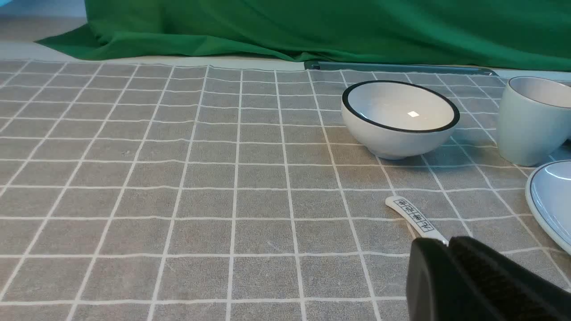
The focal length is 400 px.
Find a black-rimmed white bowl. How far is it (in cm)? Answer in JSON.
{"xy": [396, 118], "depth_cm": 43.0}
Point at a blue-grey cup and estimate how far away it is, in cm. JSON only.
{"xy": [531, 120], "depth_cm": 37.9}
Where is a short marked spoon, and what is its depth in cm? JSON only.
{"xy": [413, 216], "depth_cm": 32.4}
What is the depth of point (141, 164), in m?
0.37
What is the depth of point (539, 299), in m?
0.08
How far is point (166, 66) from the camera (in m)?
0.56
